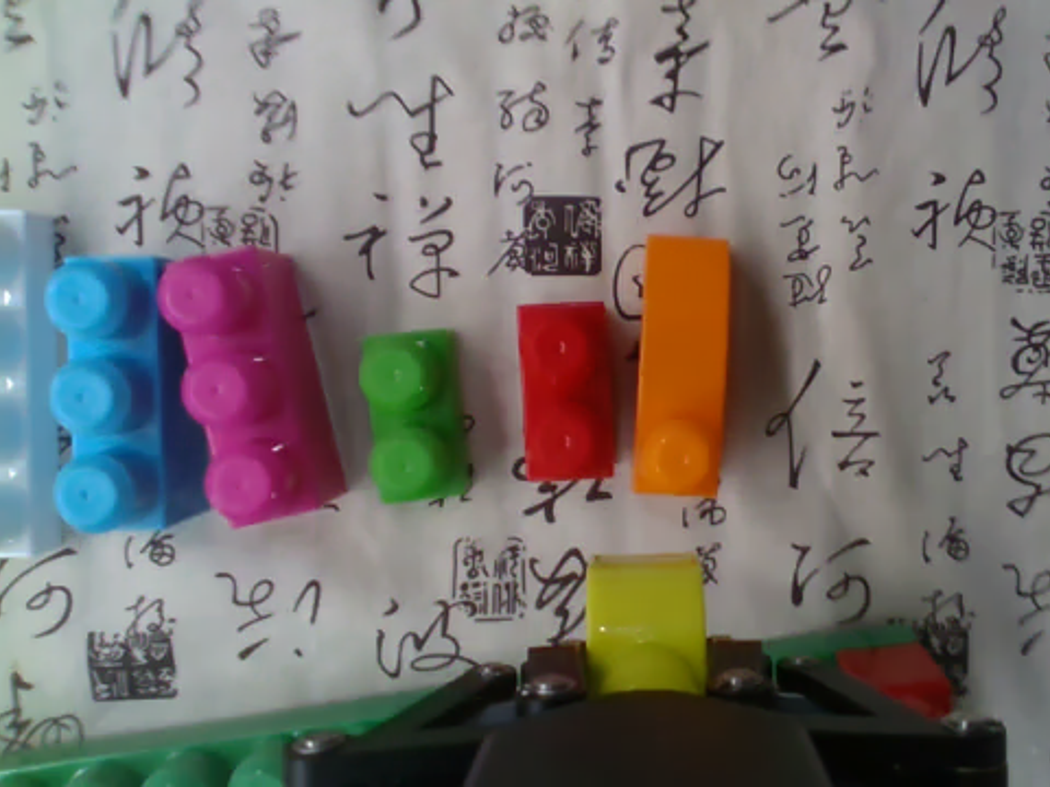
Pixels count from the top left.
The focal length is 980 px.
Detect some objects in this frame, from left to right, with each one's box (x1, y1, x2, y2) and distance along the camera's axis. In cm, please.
1. blue toy block: [46, 258, 208, 533]; 33.4 cm
2. magenta toy block: [158, 247, 346, 527]; 32.1 cm
3. green toy block: [359, 330, 470, 503]; 33.9 cm
4. red toy block: [516, 302, 615, 481]; 32.3 cm
5. orange toy block: [632, 236, 731, 498]; 34.2 cm
6. green toy block: [763, 625, 917, 671]; 37.1 cm
7. red toy block: [836, 643, 952, 719]; 33.2 cm

